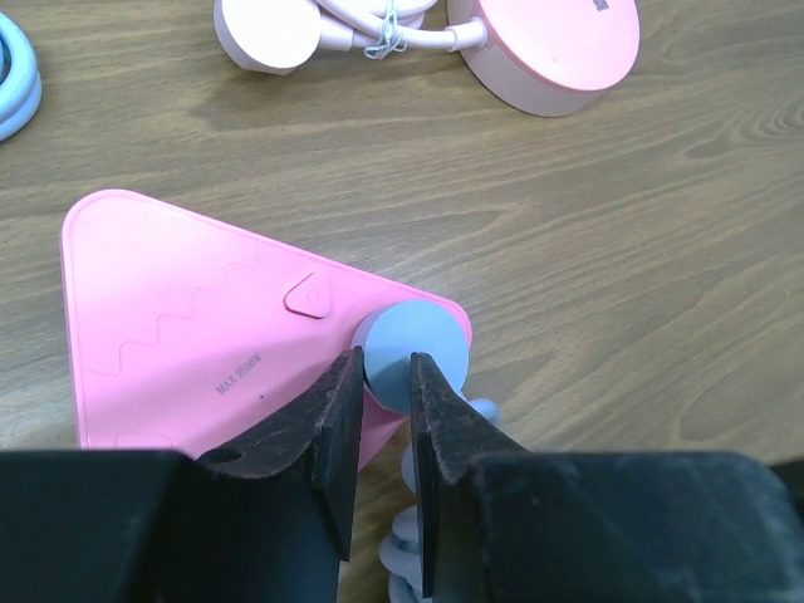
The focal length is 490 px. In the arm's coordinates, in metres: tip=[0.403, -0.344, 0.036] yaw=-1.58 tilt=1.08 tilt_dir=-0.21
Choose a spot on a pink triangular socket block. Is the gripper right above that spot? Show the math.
Pink triangular socket block: pixel (191, 348)
Going straight down, the gripper lands at: (361, 365)
Error right in the picture ≈ -0.054 m
Error up in the picture ≈ 0.003 m
Picture right, in the arm's axes = (cos(yaw), sin(yaw)) = (cos(-1.58), sin(-1.58)) = (-0.009, -1.000)
Picture up, in the arm's axes = (-sin(yaw), cos(yaw)) = (1.000, -0.009)
Move = error right * picture right + error up * picture up = -0.054 * (-0.009, -1.000) + 0.003 * (1.000, -0.009) = (0.003, 0.054) m
Target = tip + move = (0.403, -0.344) + (0.003, 0.054) = (0.406, -0.290) m
Distance to move = sqrt(0.003^2 + 0.054^2) = 0.054 m
Lined up (within 0.02 m)? 0.054 >= 0.02, so no
